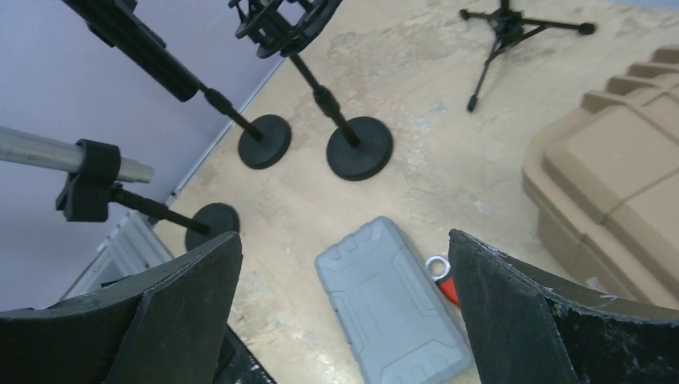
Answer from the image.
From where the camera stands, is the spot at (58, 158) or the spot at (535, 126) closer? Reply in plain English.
The spot at (58, 158) is nearer the lens.

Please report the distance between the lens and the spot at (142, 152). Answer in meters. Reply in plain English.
Close to 0.659 m.

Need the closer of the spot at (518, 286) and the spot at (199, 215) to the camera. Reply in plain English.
The spot at (518, 286) is closest.

